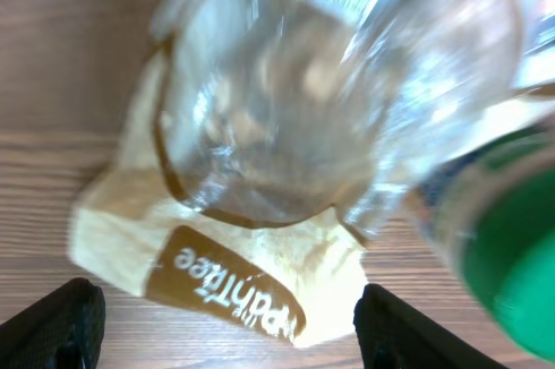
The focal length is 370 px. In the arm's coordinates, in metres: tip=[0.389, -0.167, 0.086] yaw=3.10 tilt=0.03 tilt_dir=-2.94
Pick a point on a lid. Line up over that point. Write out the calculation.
Lid: pixel (524, 258)
Where the gripper would land: (218, 161)
Error right in the image ≈ 0.085 m
Error up in the image ≈ 0.008 m (measured parallel to the ground, though from here the point appears below the landing spot)
Image right, in the arm's axes = (cos(yaw), sin(yaw)) = (cos(3.10), sin(3.10)) = (-0.999, 0.042)
Image up, in the arm's axes = (-sin(yaw), cos(yaw)) = (-0.042, -0.999)
Move = error right × image right + error up × image up = 0.085 × (-0.999, 0.042) + 0.008 × (-0.042, -0.999) = (-0.085, -0.004) m
New position = tip + move = (0.389, -0.167) + (-0.085, -0.004) = (0.304, -0.171) m
Distance to move = √((-0.085)² + (-0.004)²) = 0.085 m
Already lined up (within 0.02 m)? 0.085 ≥ 0.02, so no
